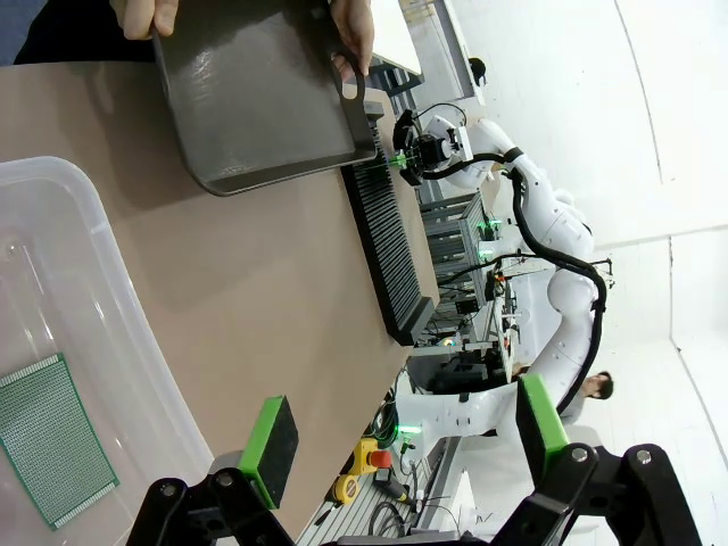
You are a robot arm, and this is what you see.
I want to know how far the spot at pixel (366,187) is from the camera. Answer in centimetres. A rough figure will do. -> 77 cm.
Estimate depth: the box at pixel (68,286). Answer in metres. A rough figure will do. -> 0.24 m.
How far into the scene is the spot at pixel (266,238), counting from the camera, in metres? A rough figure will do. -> 0.52 m.
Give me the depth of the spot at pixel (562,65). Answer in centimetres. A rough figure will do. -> 335 cm.
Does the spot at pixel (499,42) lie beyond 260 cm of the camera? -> Yes.
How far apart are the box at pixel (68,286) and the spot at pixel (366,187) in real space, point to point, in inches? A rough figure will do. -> 24 in.
